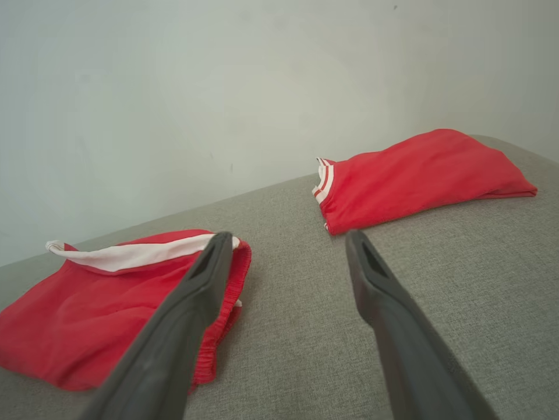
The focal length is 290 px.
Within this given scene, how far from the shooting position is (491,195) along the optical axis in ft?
0.772

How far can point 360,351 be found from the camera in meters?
0.163

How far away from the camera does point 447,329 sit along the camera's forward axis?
0.527ft

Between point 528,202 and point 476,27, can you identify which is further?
point 476,27

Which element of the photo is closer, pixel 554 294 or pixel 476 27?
pixel 554 294

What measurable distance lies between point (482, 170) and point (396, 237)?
10.4 cm

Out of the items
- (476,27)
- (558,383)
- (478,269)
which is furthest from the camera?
(476,27)

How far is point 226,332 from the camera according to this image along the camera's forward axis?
0.648ft

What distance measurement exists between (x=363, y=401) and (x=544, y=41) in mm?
578

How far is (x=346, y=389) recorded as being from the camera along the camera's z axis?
0.492 ft

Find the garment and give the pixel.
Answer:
(89, 315)

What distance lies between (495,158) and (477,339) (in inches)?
6.81

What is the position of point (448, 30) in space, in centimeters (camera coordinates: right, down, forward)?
(26.3, -28.0, 41.9)

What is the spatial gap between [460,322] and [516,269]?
0.061 metres

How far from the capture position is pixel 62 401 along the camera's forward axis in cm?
18.4

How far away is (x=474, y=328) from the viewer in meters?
0.157

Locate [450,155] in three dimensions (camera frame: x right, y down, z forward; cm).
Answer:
(16.5, -5.3, 26.4)

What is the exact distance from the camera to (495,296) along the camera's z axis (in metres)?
0.169
